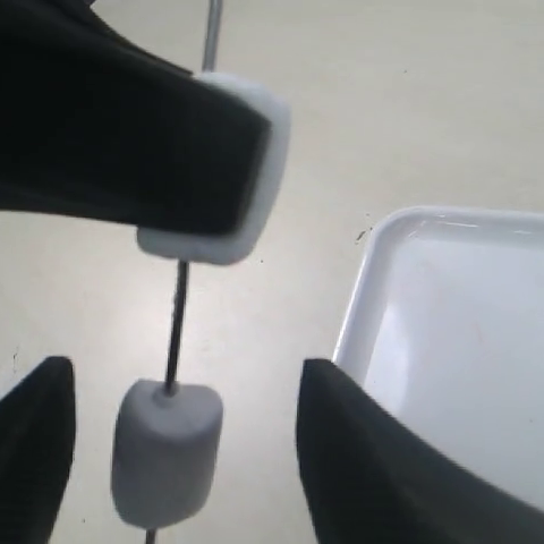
Q: What distance lies between the white tray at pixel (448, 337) and the tips of the gripper?
1. 242 mm
2. 518 mm
A: 1.
